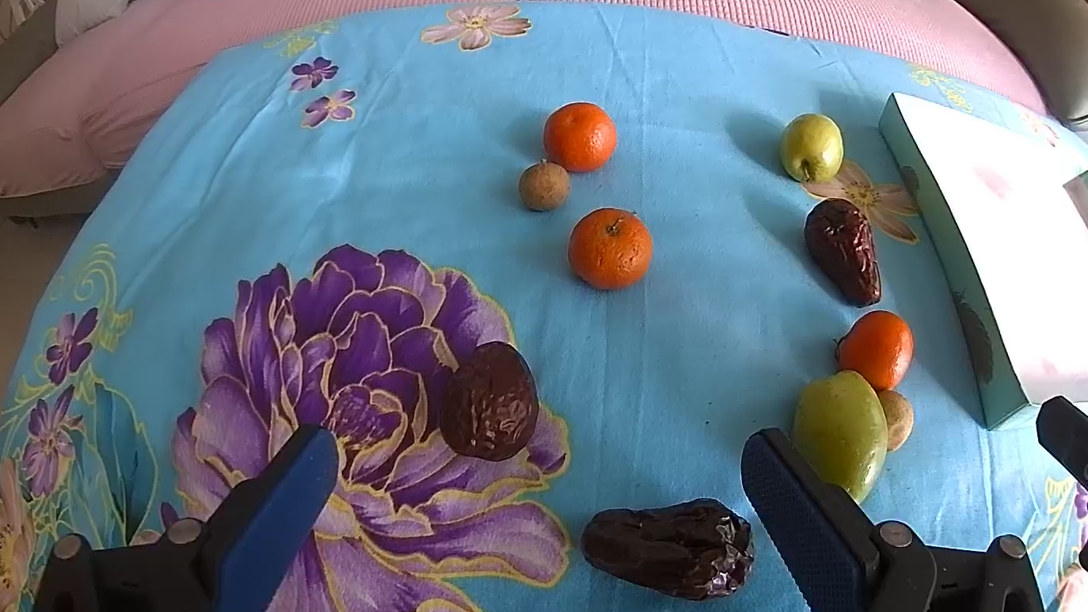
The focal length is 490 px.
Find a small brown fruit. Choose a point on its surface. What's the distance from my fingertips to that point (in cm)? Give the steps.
Where the fingertips would meet: pixel (534, 412), depth: about 13.1 cm
Small brown fruit: pixel (542, 187), depth: about 23.1 cm
Ahead = object depth - fingertip depth = 23.1 - 13.1 = 10.0 cm
Right of the fingertips: about 0.4 cm
Down from the fingertips: about -8.2 cm
Straight-line distance = sqrt(ahead^2 + right^2 + down^2) = sqrt(10.0^2 + 0.4^2 + (-8.2)^2) = 12.9 cm
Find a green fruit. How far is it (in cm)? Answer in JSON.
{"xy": [842, 426], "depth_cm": 14.3}
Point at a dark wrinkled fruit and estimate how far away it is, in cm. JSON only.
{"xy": [687, 551], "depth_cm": 12.4}
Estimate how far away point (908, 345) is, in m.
0.159
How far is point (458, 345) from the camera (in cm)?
19.8
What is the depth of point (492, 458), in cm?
15.8
